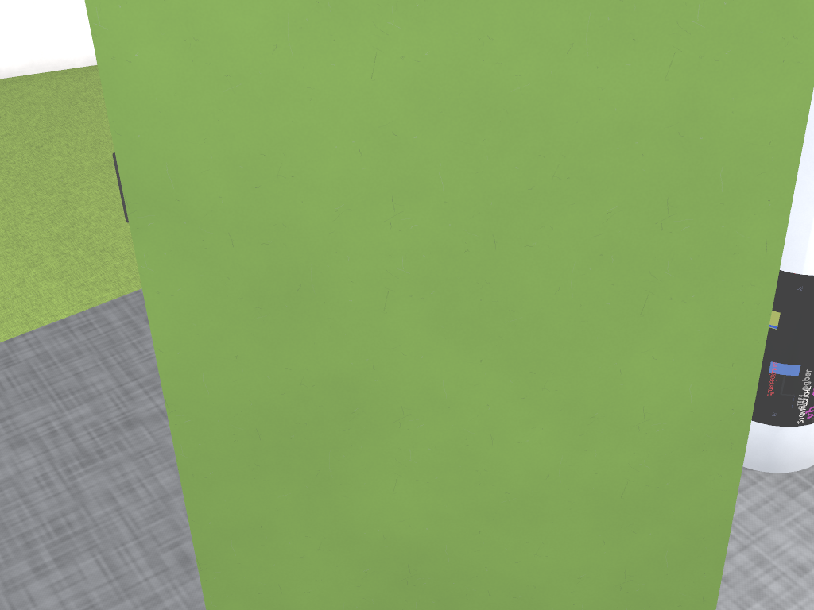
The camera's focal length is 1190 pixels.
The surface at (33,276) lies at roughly two hundred forty-three centimetres from the camera.
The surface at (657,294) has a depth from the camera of thirty-nine centimetres.
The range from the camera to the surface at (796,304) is sixty-nine centimetres.
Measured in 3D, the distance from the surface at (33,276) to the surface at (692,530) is two hundred sixteen centimetres.
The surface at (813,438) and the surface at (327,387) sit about forty-four centimetres from each other.
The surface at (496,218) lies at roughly thirty-eight centimetres from the camera.
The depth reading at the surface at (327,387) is forty-three centimetres.
